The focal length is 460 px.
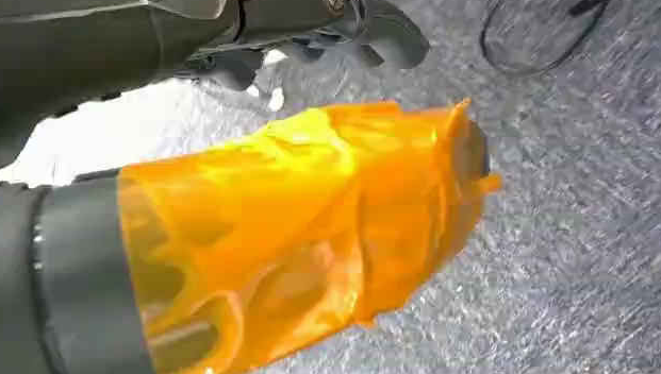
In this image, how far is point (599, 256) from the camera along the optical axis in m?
0.480

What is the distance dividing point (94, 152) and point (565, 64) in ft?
4.319

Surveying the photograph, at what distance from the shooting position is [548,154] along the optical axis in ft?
1.693

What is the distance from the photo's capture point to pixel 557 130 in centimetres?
50.9

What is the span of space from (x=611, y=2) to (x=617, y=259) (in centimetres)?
26.1

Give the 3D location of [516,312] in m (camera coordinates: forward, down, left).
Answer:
(0.544, 0.147, -0.216)

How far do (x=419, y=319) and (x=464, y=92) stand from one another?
0.310m

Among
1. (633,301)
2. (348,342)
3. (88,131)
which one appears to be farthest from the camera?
(88,131)

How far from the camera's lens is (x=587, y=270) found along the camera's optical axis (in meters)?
0.489

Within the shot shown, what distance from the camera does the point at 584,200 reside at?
0.490m

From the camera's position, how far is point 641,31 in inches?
17.68

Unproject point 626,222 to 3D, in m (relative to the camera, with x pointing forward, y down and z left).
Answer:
(0.462, 0.035, -0.292)

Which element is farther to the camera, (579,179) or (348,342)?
(348,342)

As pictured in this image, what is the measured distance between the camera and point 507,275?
552 millimetres

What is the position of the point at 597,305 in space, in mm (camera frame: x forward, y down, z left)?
(483, 122, -274)

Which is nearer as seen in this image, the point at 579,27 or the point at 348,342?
the point at 579,27

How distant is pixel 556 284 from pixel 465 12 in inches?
13.81

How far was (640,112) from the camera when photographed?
450 mm

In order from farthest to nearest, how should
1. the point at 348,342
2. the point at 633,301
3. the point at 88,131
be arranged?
the point at 88,131, the point at 348,342, the point at 633,301

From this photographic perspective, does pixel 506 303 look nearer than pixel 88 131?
Yes

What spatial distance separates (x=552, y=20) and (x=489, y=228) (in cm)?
25.0

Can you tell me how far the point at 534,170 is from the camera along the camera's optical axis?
52.8 cm

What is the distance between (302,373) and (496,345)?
1.130 feet
